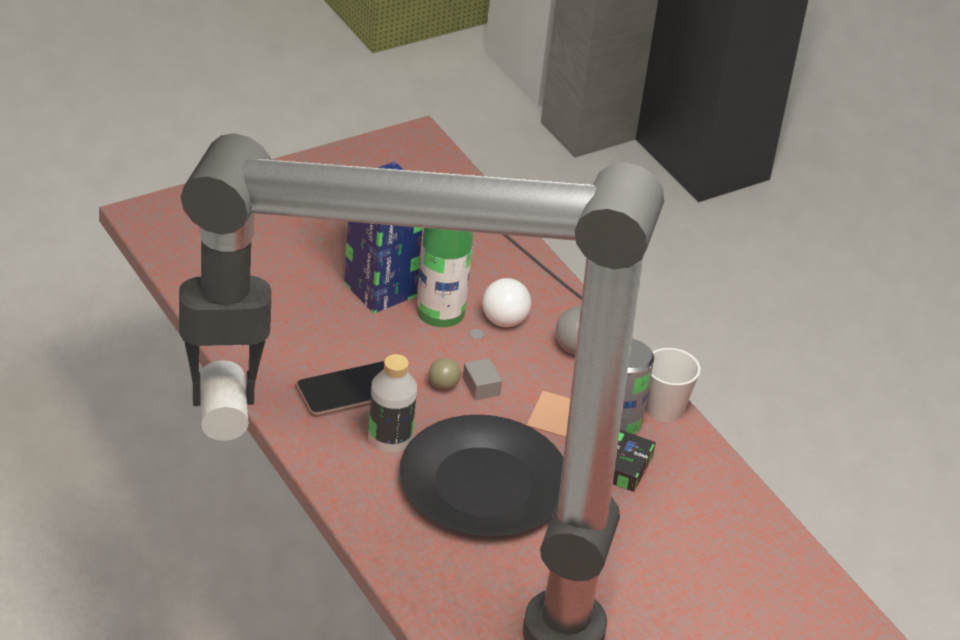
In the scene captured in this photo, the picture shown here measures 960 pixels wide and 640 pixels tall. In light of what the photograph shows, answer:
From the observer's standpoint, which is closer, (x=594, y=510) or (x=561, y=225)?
(x=561, y=225)

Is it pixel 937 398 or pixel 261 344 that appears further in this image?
pixel 937 398

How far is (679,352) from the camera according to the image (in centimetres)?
302.9

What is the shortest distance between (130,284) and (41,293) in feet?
0.546

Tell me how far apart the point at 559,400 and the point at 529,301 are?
16.0 centimetres

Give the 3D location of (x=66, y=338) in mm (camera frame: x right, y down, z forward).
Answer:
(-759, 34, 4196)

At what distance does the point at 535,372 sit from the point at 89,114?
1916 mm

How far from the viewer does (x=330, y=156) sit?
340.9 cm

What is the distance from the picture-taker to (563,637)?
8.823 ft

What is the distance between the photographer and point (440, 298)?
3105 mm

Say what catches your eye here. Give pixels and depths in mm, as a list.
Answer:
- bottle (444, 276): 3080 mm
- ball (506, 302): 3106 mm

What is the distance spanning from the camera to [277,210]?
240.8 cm

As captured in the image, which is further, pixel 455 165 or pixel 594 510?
pixel 455 165

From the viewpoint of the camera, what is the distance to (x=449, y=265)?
10.063 ft

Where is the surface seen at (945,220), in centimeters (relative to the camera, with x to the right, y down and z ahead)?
(95.5, -20.4, 469.4)

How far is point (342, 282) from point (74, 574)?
88.1cm

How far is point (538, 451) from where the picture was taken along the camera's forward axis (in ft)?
9.691

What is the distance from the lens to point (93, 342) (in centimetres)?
419.4
